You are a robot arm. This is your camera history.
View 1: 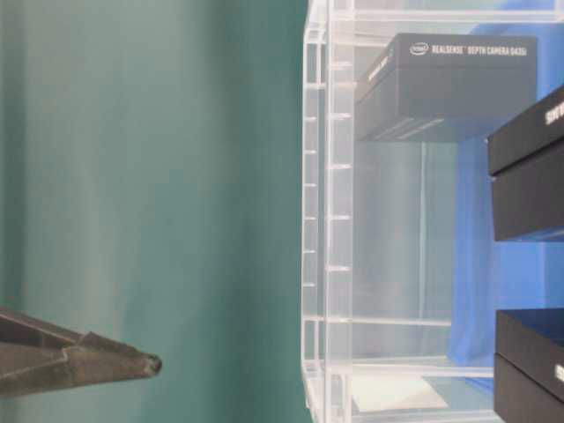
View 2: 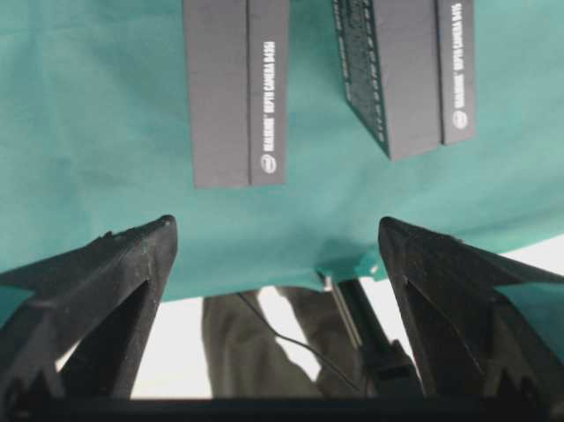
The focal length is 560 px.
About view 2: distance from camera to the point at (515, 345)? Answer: 89 millimetres
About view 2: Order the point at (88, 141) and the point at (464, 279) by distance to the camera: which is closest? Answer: the point at (464, 279)
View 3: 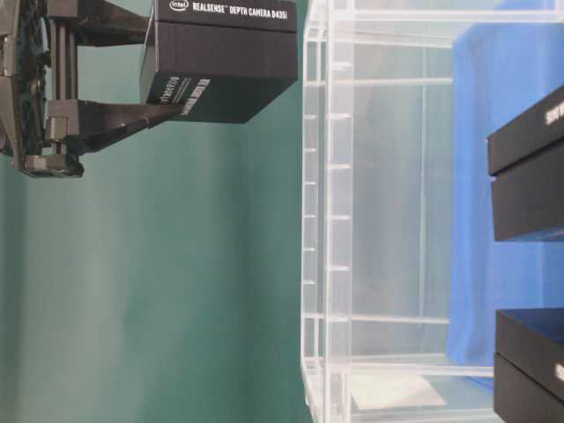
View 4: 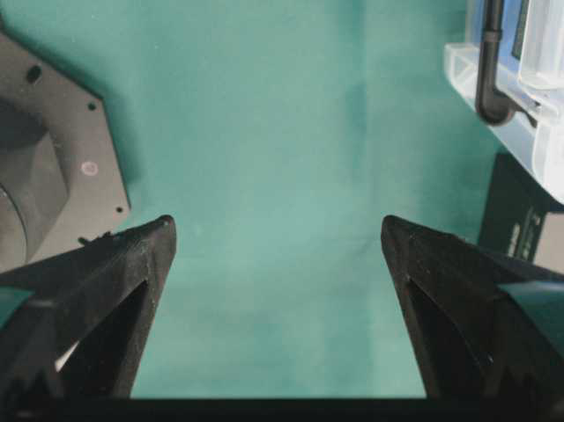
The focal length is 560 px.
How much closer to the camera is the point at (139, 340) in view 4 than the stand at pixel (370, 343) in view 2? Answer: 259 millimetres
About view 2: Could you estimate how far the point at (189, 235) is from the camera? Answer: 439 millimetres
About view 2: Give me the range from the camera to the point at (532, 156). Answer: 474 millimetres
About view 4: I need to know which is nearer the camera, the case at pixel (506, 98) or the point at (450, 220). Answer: the case at pixel (506, 98)
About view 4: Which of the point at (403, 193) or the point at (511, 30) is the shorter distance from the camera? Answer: the point at (511, 30)
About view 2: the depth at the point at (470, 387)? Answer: 123 millimetres
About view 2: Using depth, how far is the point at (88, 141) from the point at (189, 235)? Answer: 106 millimetres
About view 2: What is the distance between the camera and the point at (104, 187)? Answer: 406 millimetres
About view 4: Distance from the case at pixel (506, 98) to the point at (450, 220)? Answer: 183 millimetres
